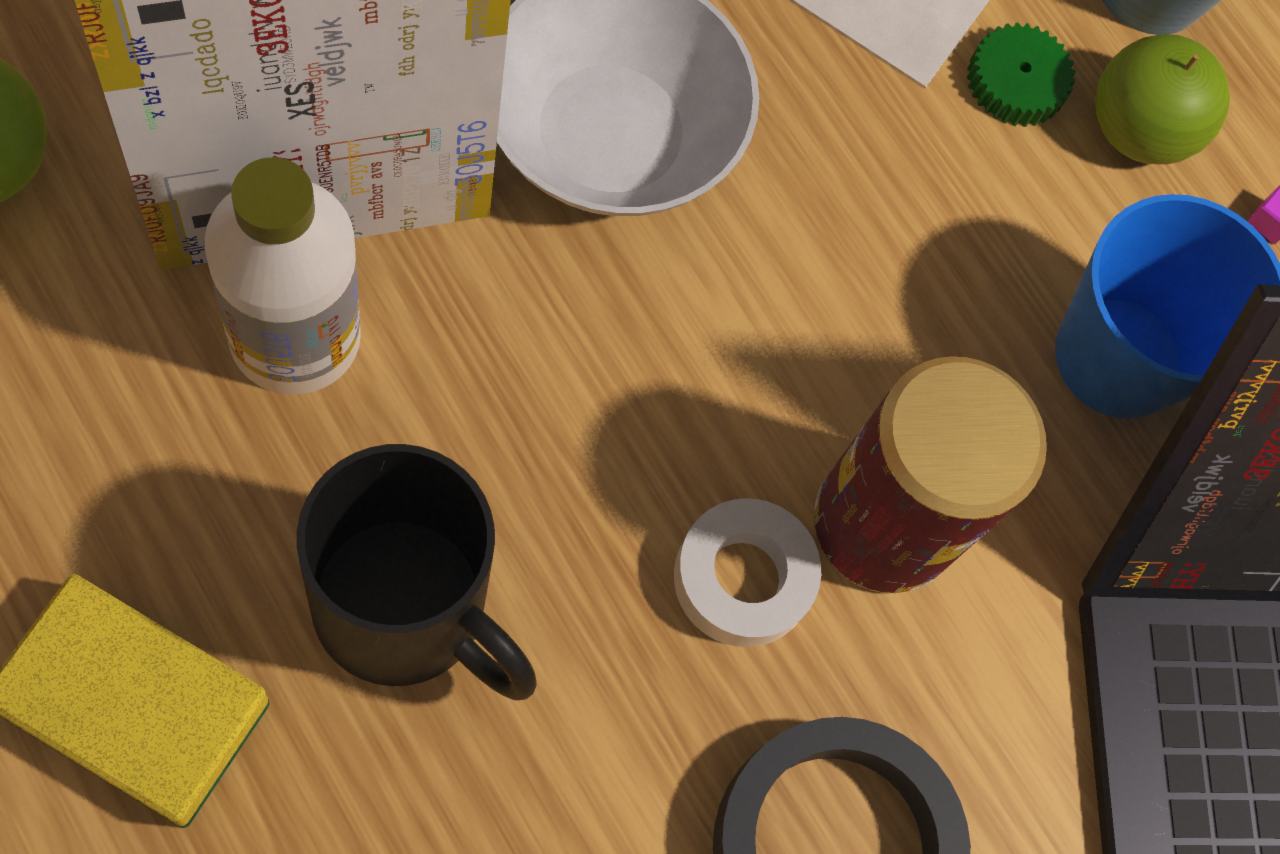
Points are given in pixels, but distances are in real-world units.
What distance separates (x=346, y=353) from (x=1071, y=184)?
14.30 inches

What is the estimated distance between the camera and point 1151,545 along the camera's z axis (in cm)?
72.4

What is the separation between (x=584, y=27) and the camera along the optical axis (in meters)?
0.815

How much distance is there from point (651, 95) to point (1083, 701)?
345 millimetres

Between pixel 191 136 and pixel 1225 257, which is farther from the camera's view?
pixel 1225 257

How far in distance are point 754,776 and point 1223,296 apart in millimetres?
307

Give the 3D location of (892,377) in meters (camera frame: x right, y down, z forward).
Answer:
(0.117, -0.023, 0.793)

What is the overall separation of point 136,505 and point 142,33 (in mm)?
220

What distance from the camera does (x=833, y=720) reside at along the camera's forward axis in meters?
0.710

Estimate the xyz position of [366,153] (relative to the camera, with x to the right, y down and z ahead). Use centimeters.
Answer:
(-11.3, -11.3, 71.1)

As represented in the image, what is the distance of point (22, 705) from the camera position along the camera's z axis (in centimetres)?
66.9

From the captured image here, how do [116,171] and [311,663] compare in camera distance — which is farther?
[116,171]

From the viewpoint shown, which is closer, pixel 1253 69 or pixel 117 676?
pixel 117 676

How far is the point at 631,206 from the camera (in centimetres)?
78.7

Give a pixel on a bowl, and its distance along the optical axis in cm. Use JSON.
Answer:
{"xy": [625, 101], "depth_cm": 82.0}

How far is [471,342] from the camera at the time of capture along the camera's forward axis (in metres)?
0.772

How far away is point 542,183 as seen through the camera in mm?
756

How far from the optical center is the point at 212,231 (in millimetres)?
667
